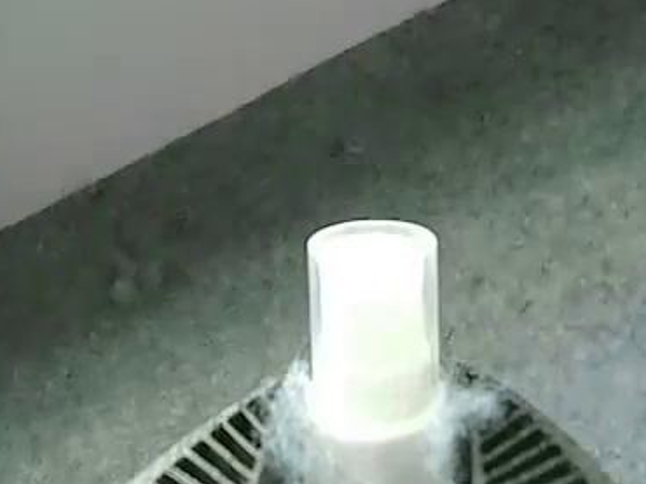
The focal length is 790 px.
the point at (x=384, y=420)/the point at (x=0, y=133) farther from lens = point at (x=0, y=133)
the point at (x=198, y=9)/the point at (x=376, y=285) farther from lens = point at (x=198, y=9)
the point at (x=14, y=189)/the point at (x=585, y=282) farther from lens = point at (x=14, y=189)
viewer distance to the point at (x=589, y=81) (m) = 0.459
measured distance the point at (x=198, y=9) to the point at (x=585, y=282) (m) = 0.258
